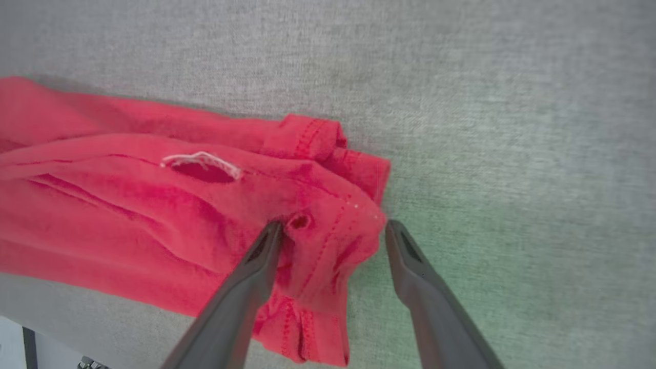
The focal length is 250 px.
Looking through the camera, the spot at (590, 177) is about 9.1 centimeters away.
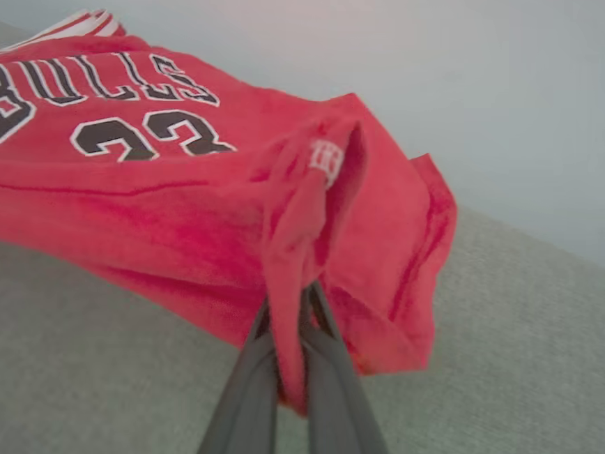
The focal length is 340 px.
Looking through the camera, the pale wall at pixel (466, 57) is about 30.8 centimeters away.
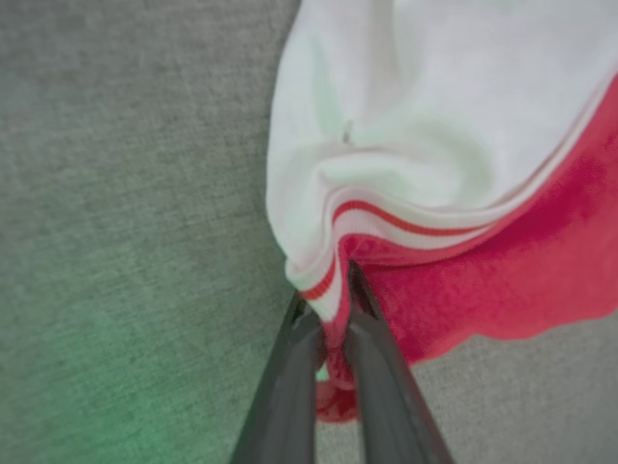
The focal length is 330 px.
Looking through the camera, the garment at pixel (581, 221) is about 11.2 centimeters away.
